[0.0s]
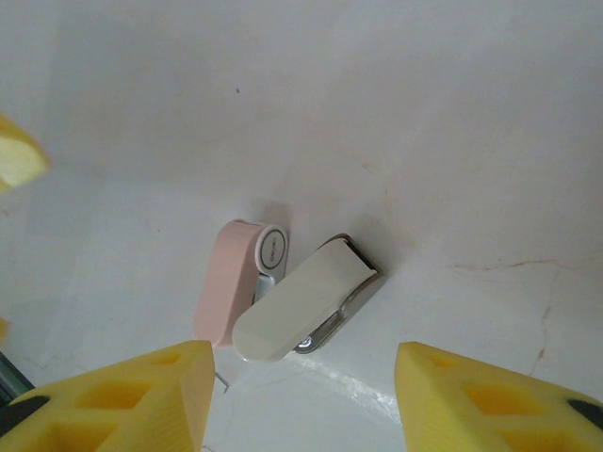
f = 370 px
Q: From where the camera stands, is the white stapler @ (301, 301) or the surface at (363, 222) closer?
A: white stapler @ (301, 301)
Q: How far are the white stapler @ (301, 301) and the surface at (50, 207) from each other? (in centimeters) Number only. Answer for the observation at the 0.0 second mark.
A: 30.9
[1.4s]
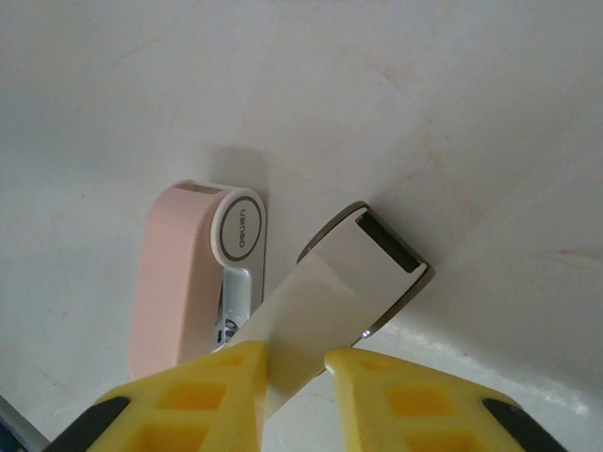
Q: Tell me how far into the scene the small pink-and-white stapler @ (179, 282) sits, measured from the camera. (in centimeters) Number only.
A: 10.6
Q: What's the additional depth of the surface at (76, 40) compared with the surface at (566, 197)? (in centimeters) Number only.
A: 7.8
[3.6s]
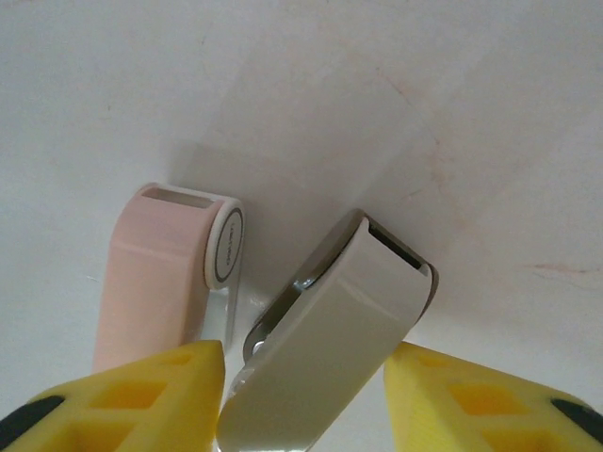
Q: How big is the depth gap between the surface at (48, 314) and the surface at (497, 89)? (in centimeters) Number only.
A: 4.2
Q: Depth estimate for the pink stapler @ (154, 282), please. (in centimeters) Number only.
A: 8.7
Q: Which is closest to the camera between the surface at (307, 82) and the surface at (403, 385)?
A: surface at (403, 385)
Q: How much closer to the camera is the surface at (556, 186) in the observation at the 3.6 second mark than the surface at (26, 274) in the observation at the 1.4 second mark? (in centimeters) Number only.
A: 12.8
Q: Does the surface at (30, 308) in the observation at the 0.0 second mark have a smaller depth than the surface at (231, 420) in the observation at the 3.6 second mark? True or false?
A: false
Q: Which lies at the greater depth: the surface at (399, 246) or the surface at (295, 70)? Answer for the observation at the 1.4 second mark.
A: surface at (295, 70)
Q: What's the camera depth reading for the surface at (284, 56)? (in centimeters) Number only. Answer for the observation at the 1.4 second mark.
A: 11.5
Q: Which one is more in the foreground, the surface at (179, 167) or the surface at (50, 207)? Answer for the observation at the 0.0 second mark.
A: surface at (179, 167)
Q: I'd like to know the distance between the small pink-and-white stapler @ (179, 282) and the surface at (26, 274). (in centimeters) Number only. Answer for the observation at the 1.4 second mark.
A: 18.0
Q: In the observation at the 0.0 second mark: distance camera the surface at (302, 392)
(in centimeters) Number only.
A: 19.3
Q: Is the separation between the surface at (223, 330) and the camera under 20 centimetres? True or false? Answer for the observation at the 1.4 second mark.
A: true
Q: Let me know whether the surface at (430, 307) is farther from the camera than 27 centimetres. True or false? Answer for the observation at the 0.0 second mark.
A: false
